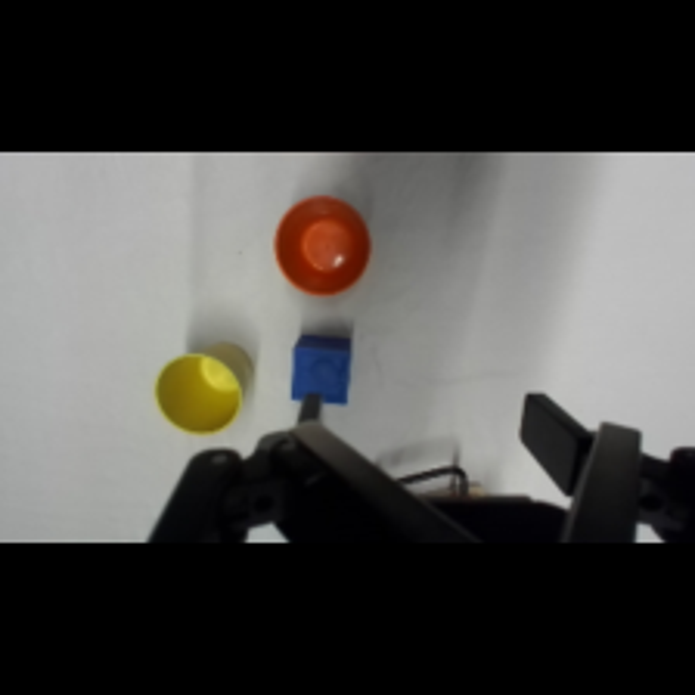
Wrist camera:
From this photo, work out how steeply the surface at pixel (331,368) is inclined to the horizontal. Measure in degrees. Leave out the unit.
5
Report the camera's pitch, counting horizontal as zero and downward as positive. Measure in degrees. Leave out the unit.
76
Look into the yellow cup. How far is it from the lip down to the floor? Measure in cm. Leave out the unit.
7.6
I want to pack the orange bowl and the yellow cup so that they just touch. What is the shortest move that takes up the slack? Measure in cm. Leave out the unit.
9.4
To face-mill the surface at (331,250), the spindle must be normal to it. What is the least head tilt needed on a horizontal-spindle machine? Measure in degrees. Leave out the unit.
89
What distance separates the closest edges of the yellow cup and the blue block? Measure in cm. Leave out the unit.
4.1
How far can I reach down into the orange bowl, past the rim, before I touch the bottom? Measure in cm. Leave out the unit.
6.5
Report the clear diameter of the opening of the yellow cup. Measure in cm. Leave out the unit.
7.4
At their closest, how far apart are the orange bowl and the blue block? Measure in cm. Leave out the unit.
5.1
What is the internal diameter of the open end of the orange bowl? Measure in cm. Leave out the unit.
7.7
